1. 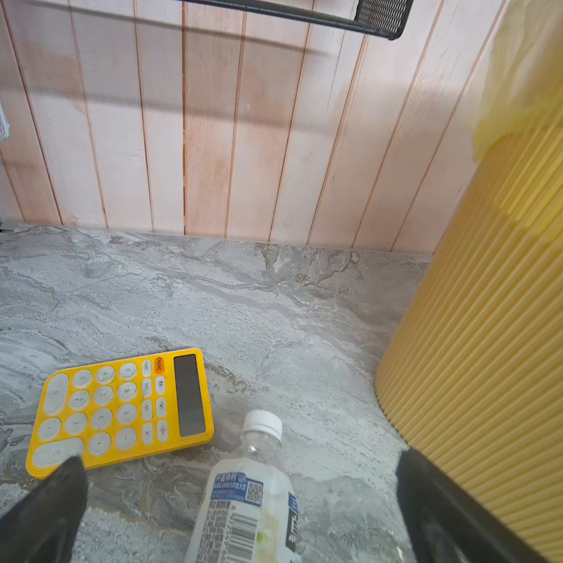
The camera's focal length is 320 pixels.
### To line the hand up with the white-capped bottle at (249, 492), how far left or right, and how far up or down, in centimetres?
0.4cm to the right, 9.7cm down

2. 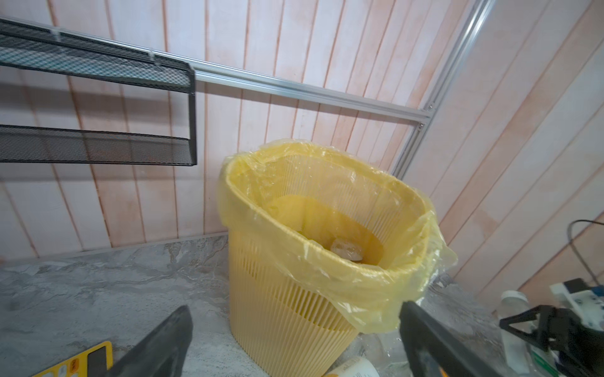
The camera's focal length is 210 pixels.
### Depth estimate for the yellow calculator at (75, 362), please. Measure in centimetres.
29.6cm

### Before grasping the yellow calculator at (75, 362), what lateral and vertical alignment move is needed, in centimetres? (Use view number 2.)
31.3cm to the left, 24.5cm down

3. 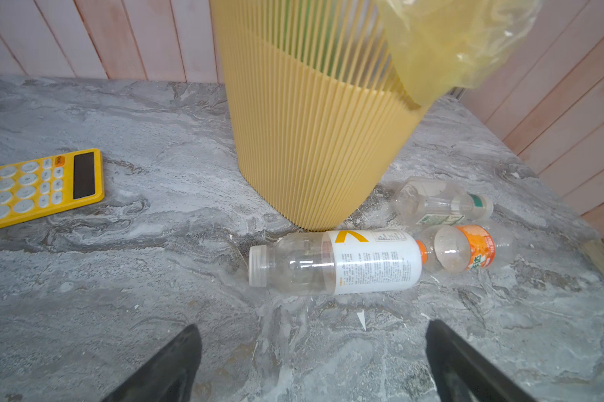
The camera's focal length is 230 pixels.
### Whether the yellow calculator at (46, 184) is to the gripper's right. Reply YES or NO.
NO

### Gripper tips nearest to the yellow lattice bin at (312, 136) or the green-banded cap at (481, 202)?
The yellow lattice bin

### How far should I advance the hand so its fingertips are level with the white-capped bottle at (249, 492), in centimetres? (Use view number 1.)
5.3cm

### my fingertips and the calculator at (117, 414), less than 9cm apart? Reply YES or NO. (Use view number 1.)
NO

